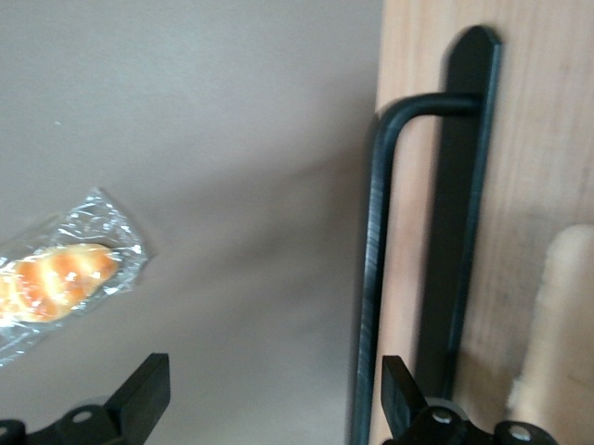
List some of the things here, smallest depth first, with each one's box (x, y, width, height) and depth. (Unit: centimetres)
light wooden board: [377, 0, 217, 429], 10.5 cm
black door handle: [350, 27, 151, 418], 12.3 cm
plastic wrapped bread: [0, 189, 148, 178], 31.7 cm

